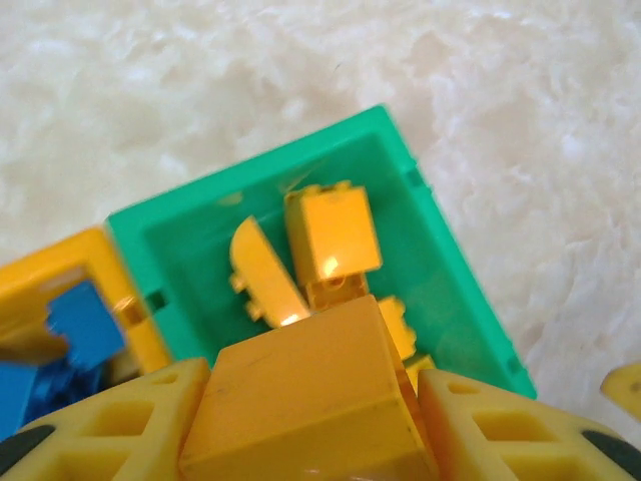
range to the yellow-orange brick seen at (301, 385) (cm):
7.4
closest between the surface at (458, 163) and the green bin seen at (441, 252):
green bin seen at (441, 252)
farther object (the surface at (632, 172) | the surface at (471, 344)):
surface at (632, 172)
relative depth the surface at (571, 104) wrt the surface at (48, 171) (cm):
7.8
the surface at (505, 252) camera distance (cm):
26.0
estimated depth of the surface at (316, 41) (cm):
25.1
